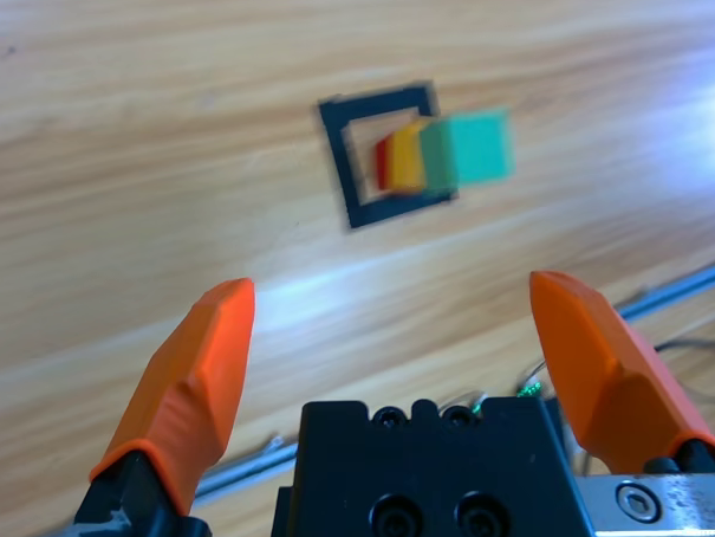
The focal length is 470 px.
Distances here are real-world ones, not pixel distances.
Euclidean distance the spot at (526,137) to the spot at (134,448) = 0.42 meters
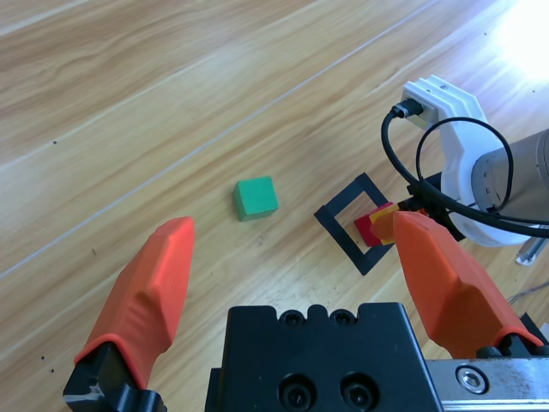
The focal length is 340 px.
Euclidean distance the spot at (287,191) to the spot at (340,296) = 0.15 meters
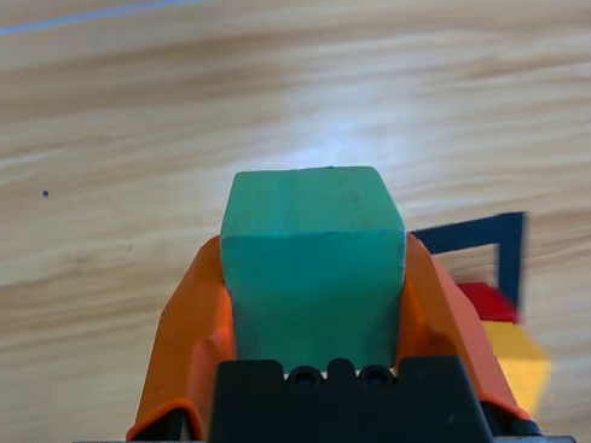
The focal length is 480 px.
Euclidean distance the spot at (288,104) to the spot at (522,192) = 0.16 meters
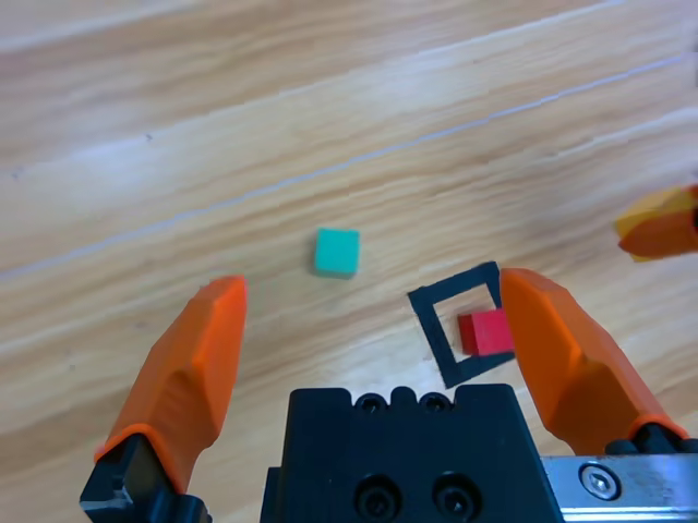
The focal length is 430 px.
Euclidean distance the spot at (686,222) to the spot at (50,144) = 0.57 meters
